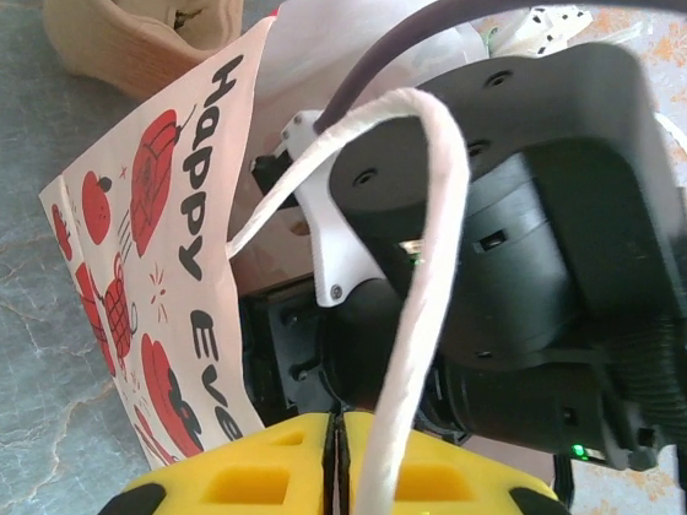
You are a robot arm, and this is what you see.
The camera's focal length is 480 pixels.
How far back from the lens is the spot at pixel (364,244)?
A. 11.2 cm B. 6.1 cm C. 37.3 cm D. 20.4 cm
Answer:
A. 11.2 cm
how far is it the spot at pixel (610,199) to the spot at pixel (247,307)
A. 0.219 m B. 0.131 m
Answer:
B. 0.131 m
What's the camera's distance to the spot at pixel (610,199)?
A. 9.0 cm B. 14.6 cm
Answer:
A. 9.0 cm
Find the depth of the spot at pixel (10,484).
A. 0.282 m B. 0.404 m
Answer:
A. 0.282 m
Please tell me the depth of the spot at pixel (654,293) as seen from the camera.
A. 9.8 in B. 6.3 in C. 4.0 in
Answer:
C. 4.0 in
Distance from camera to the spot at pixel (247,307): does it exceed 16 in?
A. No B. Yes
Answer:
A. No
